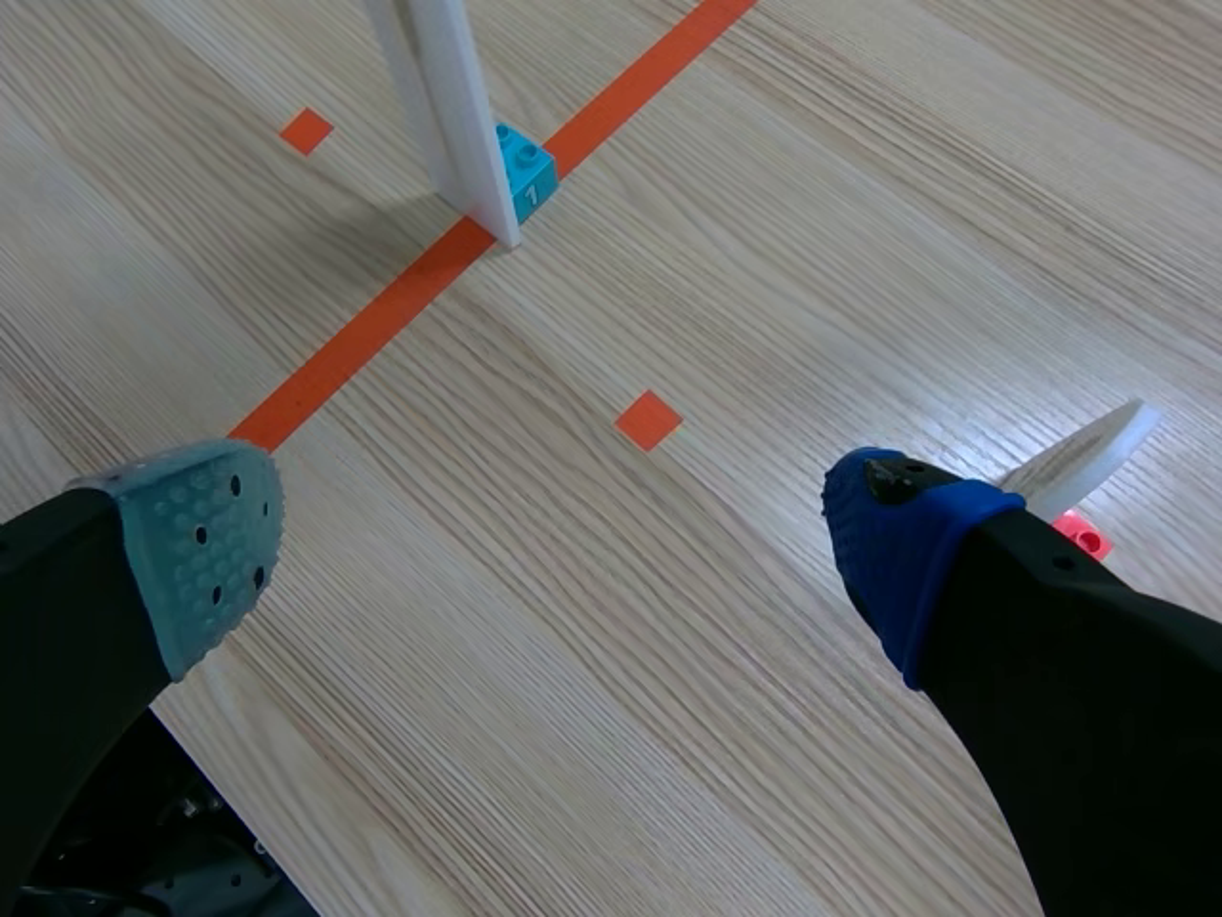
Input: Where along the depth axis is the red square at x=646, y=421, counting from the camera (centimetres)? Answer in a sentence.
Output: The red square at x=646, y=421 has a depth from the camera of 30.0 centimeters.
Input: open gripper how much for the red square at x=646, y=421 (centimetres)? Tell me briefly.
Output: The red square at x=646, y=421 measures 1.9 centimeters across.
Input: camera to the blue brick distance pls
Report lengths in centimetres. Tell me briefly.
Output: The scene depth at the blue brick is 31.8 centimeters.
